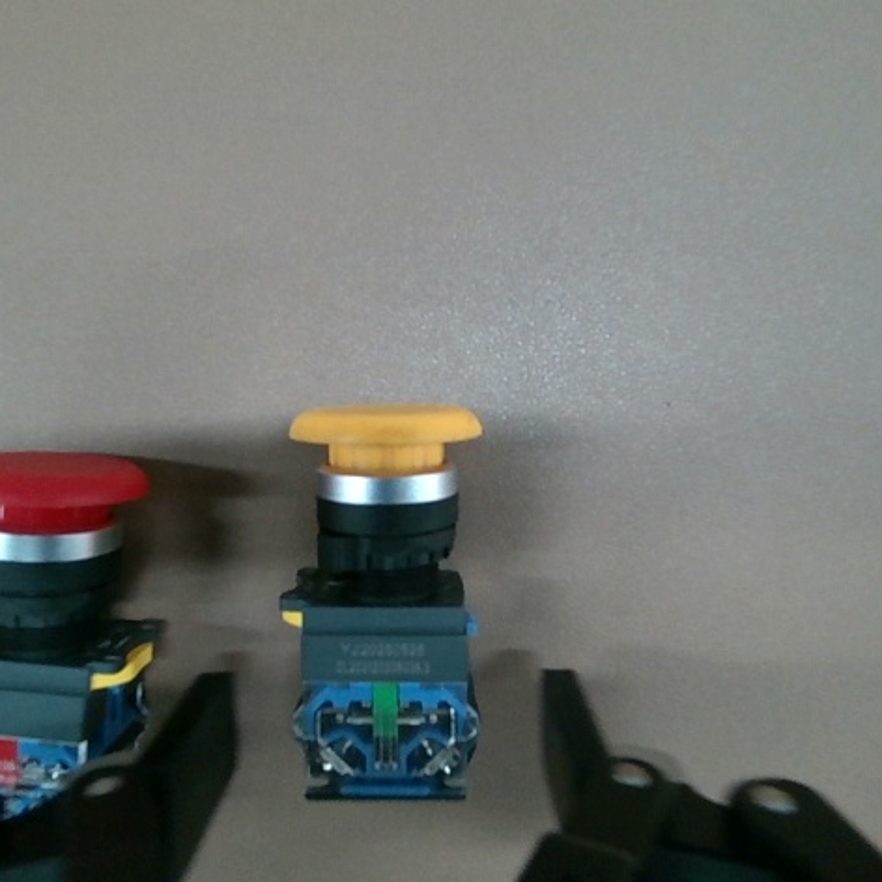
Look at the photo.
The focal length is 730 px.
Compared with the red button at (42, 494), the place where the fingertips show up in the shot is lower.
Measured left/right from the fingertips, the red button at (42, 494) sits 0.07 meters to the left.
